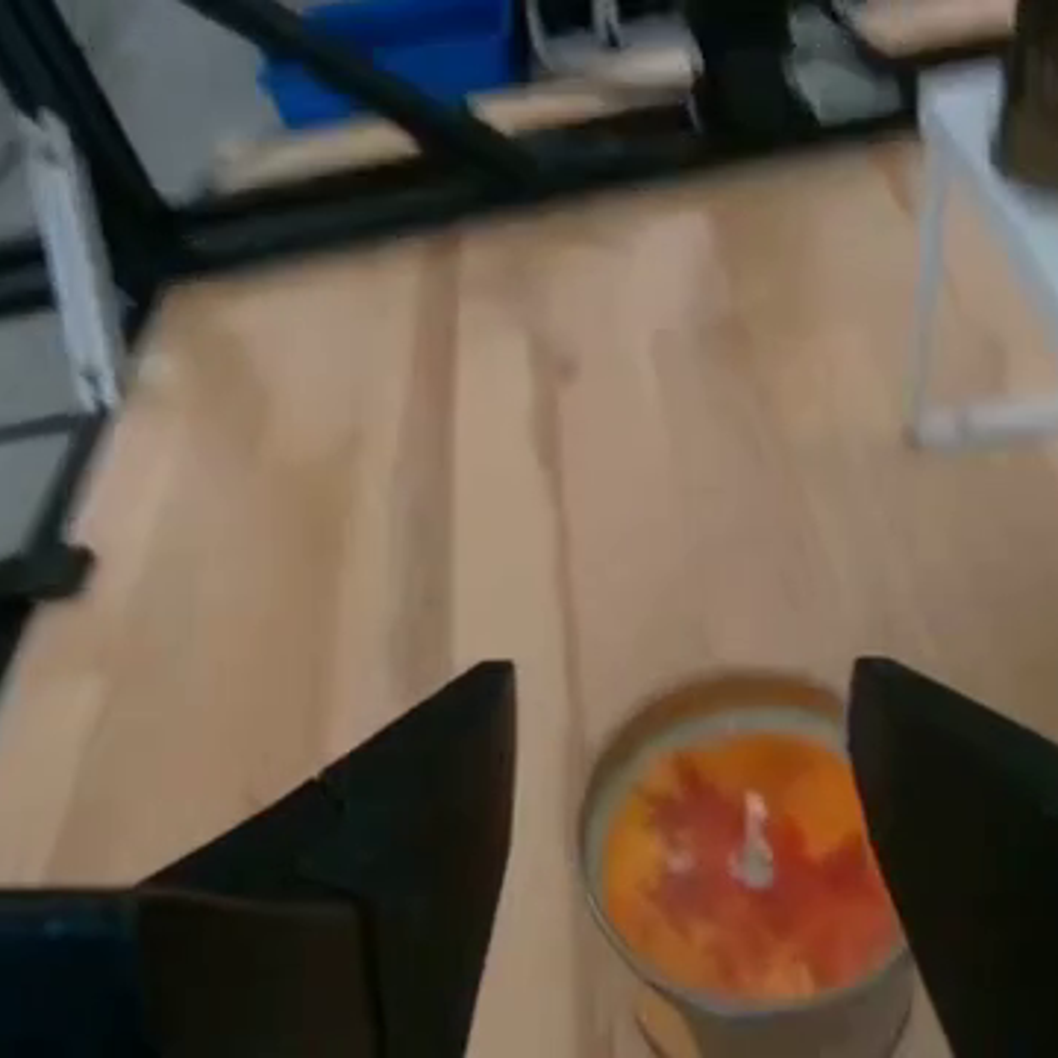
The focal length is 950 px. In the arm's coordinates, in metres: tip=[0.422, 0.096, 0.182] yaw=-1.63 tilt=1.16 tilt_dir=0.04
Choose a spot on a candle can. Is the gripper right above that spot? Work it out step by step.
Candle can: at (745, 915)
Where the gripper would land: (758, 1000)
Gap right in the picture ~ -0.001 m
Gap up in the picture ~ 0.022 m
Picture right, in the arm's axes = (cos(yaw), sin(yaw)) = (cos(-1.63), sin(-1.63)) = (-0.059, -0.998)
Picture up, in the arm's axes = (-sin(yaw), cos(yaw)) = (0.998, -0.059)
Move = gap right * picture right + gap up * picture up = -0.001 * (-0.059, -0.998) + 0.022 * (0.998, -0.059) = (0.022, 0.000) m
Goal = tip + move = (0.422, 0.096) + (0.022, 0.000) = (0.444, 0.096) m
Length of the move = sqrt(0.022**2 + 0.000**2) = 0.022 m
Lined up (within 0.02 m)? 0.022 >= 0.02, so no
